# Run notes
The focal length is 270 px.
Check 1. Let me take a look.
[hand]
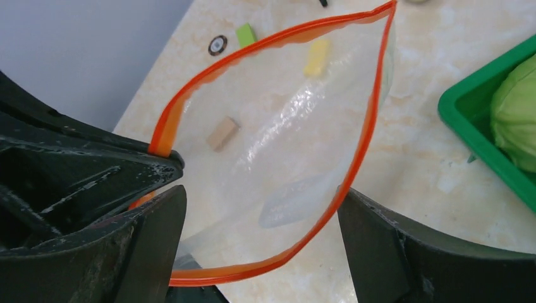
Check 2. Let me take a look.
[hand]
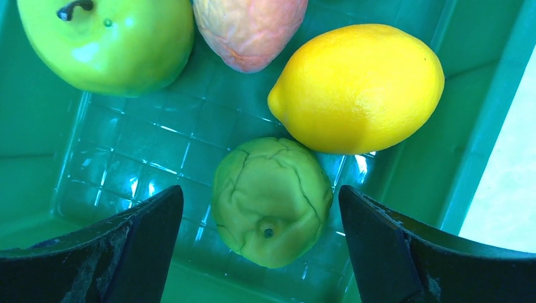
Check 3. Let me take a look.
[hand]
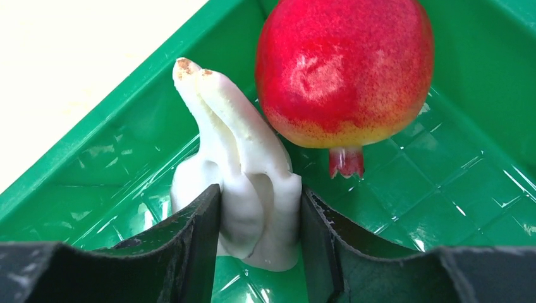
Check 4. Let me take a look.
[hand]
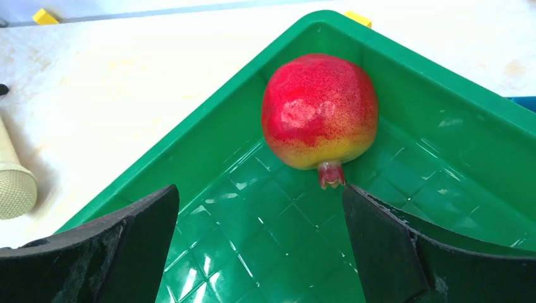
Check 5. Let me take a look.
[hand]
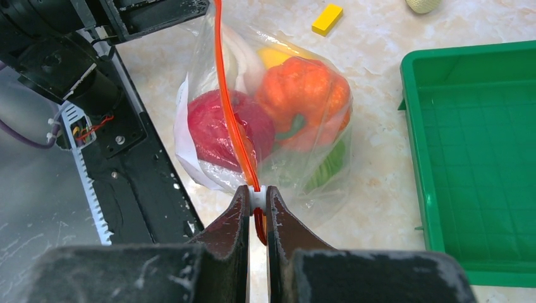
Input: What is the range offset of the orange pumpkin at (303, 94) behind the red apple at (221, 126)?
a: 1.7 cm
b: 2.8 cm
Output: b
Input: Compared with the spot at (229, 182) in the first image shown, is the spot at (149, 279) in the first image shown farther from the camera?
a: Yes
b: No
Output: b
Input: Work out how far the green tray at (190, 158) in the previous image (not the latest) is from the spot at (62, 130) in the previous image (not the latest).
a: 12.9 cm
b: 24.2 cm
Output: b
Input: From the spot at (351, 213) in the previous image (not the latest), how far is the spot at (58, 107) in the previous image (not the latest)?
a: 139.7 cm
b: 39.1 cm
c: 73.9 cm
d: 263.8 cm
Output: b
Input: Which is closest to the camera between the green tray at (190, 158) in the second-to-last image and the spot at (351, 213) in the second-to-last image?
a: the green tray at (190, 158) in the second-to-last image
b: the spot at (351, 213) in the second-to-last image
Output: b
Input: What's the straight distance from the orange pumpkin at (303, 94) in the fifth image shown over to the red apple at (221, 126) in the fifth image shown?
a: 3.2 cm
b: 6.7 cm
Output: b
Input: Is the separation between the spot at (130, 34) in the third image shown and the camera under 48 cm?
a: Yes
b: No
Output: a
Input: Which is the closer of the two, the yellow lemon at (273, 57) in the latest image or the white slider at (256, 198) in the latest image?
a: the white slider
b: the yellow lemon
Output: a
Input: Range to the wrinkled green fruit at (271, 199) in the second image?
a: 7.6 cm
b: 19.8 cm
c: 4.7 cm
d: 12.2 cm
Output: d
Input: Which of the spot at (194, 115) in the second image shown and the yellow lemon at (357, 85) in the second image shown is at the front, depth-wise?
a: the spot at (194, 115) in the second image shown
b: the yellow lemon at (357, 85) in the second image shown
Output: b
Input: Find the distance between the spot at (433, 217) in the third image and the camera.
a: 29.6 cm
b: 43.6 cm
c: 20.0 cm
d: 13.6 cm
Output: d
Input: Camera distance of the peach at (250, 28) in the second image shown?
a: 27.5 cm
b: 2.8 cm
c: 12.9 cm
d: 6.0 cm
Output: c
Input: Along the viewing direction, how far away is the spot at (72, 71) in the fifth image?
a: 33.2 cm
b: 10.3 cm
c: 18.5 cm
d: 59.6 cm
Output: a
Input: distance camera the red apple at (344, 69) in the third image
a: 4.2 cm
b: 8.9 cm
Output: b
